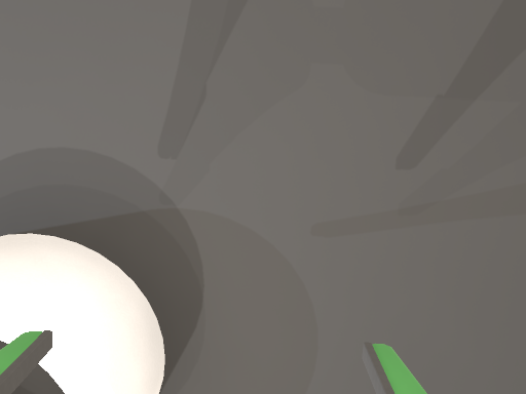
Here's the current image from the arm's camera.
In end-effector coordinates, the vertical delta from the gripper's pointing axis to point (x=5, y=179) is 3.3 centimetres up.
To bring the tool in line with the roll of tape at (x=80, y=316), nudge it left.
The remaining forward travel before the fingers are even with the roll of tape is 2.1 centimetres.
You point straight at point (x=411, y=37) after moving 6.7 centimetres right and 8.4 centimetres up.
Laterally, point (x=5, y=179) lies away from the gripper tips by 8.4 centimetres left.
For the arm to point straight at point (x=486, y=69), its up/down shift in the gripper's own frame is 7.3 centimetres up.
